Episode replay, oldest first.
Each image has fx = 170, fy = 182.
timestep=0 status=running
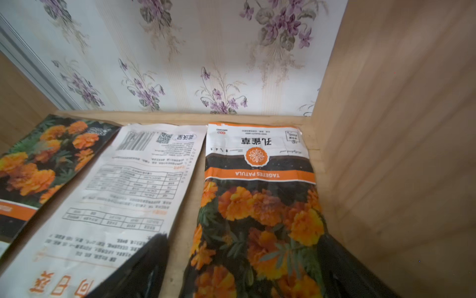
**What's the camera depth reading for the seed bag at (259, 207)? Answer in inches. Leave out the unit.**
5.4

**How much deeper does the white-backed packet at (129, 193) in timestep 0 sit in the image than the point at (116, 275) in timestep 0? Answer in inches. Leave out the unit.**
3.3

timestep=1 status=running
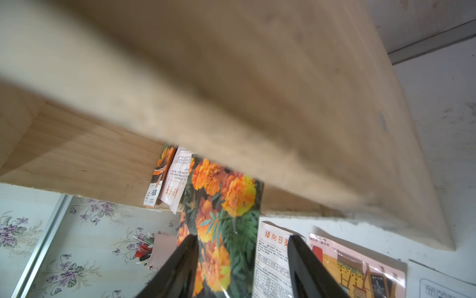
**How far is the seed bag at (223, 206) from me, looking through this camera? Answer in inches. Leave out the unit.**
4.6

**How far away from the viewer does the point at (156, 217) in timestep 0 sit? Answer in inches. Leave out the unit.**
5.5

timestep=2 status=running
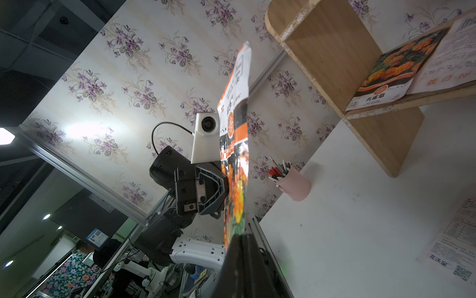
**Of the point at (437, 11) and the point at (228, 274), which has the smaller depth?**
point at (228, 274)

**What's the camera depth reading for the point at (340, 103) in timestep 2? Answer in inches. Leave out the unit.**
14.5

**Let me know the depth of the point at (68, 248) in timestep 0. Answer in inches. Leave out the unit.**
5.0

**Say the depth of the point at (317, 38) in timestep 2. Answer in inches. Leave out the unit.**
13.8

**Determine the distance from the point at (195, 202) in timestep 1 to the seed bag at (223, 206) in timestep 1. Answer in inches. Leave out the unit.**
1.8

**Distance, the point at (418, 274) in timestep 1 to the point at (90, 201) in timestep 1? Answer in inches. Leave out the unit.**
33.1

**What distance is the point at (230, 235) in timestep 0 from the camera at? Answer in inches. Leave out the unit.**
4.9

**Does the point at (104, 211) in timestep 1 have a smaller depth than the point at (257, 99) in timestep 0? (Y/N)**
N

